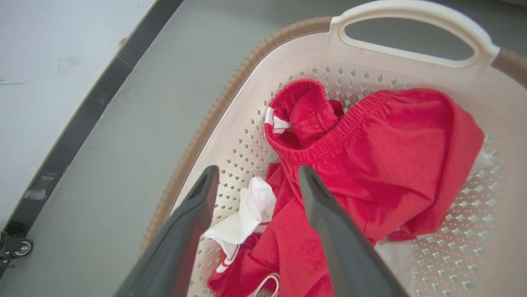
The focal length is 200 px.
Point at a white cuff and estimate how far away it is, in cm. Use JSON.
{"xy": [247, 214], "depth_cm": 24.1}
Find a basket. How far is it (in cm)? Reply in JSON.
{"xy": [231, 94], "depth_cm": 19.5}
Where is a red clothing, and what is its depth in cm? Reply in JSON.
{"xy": [390, 156], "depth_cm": 17.8}
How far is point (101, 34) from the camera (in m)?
0.413
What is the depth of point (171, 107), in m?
0.430
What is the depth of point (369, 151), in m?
0.189
